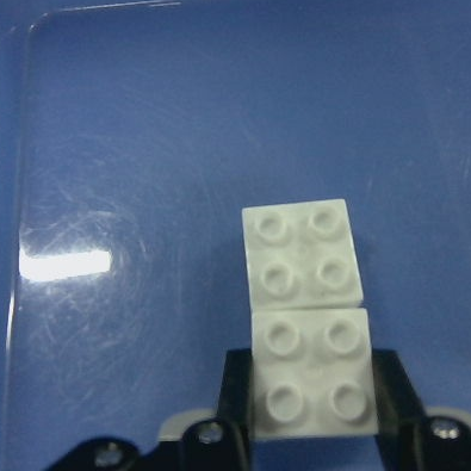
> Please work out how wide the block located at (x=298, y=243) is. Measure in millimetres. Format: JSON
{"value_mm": 31}
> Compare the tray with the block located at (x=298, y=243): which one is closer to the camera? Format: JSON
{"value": "block"}
